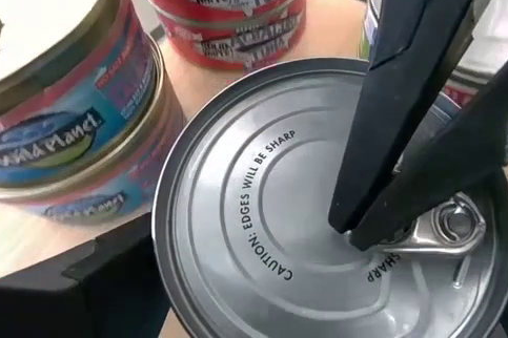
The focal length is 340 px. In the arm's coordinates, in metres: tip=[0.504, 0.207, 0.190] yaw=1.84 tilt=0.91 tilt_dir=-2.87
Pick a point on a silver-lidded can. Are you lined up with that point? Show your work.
Silver-lidded can: at (304, 222)
Going straight down, the gripper lands at: (327, 211)
Error right in the picture ≈ -0.008 m
Error up in the picture ≈ -0.013 m
Picture right, in the arm's axes = (cos(yaw), sin(yaw)) = (cos(1.84), sin(1.84)) = (-0.266, 0.964)
Picture up, in the arm's axes = (-sin(yaw), cos(yaw)) = (-0.964, -0.266)
Move = error right × picture right + error up × picture up = -0.008 × (-0.266, 0.964) + (-0.013) × (-0.964, -0.266) = (0.015, -0.004) m
New position = tip + move = (0.504, 0.207) + (0.015, -0.004) = (0.519, 0.203) m
Length of the move = √(0.015² + (-0.004)²) = 0.016 m
Lined up (within 0.02 m)? 0.016 < 0.02, so yes
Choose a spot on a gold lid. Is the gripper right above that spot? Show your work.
Gold lid: at (49, 28)
Going straight down, the gripper lands at: (327, 211)
Error right in the picture ≈ -0.076 m
Error up in the picture ≈ 0.033 m
Picture right, in the arm's axes = (cos(yaw), sin(yaw)) = (cos(1.84), sin(1.84)) = (-0.266, 0.964)
Picture up, in the arm's axes = (-sin(yaw), cos(yaw)) = (-0.964, -0.266)
Move = error right × picture right + error up × picture up = -0.076 × (-0.266, 0.964) + 0.033 × (-0.964, -0.266) = (-0.012, -0.082) m
New position = tip + move = (0.504, 0.207) + (-0.012, -0.082) = (0.492, 0.125) m
Length of the move = √((-0.012)² + (-0.082)²) = 0.083 m
Lined up (within 0.02 m)? 0.083 ≥ 0.02, so no
